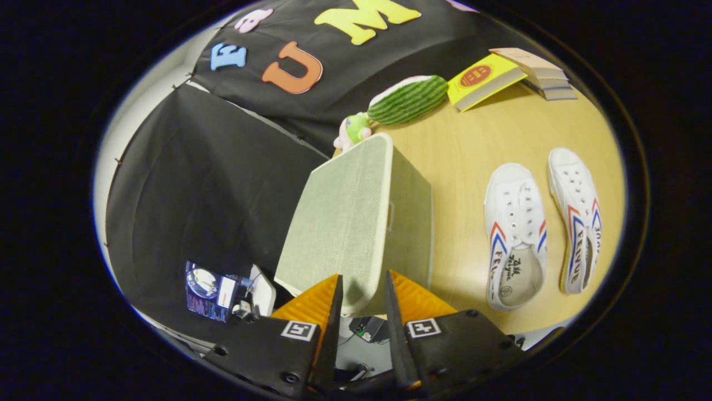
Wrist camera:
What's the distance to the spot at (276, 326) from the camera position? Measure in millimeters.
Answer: 57mm
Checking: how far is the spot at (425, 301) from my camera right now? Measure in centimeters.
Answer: 9.1cm
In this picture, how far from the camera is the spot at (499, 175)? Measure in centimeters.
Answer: 23.1cm
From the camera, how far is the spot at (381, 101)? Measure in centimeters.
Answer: 46.1cm
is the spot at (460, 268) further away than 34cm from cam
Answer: no
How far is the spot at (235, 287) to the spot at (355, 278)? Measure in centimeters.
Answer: 105.5cm
